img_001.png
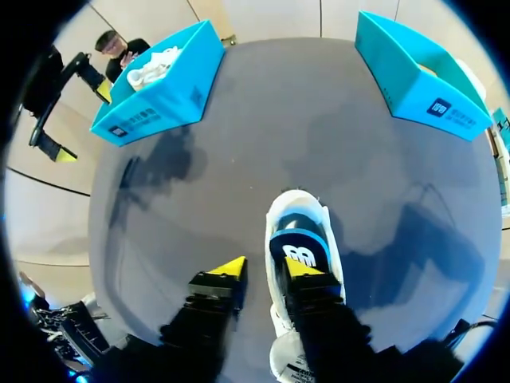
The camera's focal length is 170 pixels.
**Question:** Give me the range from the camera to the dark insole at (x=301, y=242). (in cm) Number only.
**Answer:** 14.1

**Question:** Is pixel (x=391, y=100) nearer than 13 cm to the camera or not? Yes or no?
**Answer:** No

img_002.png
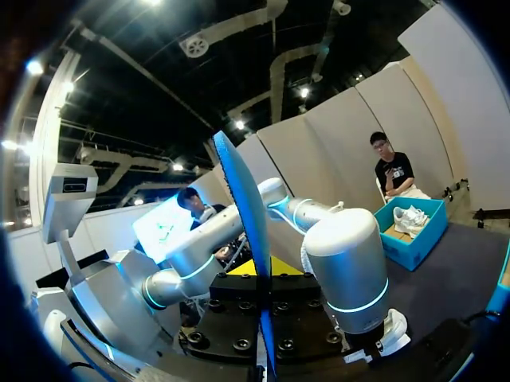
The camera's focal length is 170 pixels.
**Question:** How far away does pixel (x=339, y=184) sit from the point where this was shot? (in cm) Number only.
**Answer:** 188.7

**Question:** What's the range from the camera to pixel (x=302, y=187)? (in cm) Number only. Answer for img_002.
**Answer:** 177.4

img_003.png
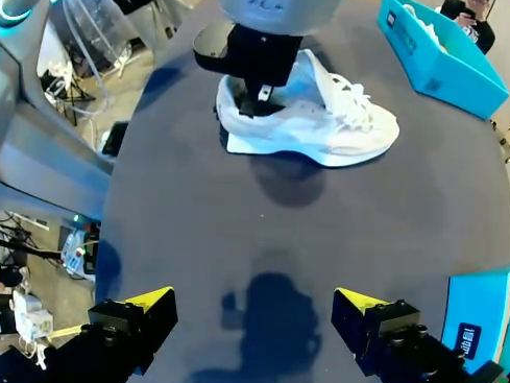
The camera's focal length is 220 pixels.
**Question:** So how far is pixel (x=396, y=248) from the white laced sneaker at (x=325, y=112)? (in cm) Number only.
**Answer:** 22.9

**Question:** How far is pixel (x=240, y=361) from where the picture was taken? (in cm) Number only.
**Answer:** 25.0

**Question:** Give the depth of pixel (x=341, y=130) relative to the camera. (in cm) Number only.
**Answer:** 27.8

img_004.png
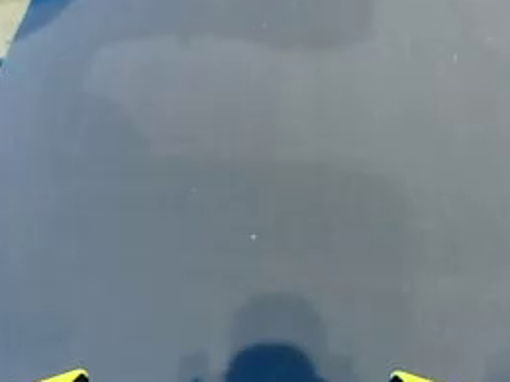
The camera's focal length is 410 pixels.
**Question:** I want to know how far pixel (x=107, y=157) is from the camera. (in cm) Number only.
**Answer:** 35.1

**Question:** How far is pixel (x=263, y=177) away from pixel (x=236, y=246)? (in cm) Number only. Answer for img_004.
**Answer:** 6.0

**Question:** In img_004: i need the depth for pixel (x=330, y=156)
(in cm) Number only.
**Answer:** 33.7

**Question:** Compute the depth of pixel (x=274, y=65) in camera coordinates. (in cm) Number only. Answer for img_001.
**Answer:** 31.9

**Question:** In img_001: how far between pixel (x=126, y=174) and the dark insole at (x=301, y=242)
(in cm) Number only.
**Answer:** 48.5

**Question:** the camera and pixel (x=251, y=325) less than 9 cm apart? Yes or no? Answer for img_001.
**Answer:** No

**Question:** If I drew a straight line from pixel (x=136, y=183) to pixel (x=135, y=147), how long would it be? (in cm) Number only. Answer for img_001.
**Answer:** 12.3

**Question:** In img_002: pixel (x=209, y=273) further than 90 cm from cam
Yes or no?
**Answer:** No

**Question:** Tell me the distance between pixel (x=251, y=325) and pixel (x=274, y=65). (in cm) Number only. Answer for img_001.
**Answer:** 55.1

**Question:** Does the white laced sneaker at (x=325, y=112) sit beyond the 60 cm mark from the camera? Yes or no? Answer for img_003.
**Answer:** No

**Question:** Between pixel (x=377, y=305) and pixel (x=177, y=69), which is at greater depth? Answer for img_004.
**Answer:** pixel (x=177, y=69)

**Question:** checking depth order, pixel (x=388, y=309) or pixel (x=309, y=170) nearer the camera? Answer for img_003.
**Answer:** pixel (x=388, y=309)

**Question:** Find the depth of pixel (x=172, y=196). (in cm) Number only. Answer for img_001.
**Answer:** 29.9

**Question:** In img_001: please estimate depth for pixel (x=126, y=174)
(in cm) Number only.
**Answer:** 35.0

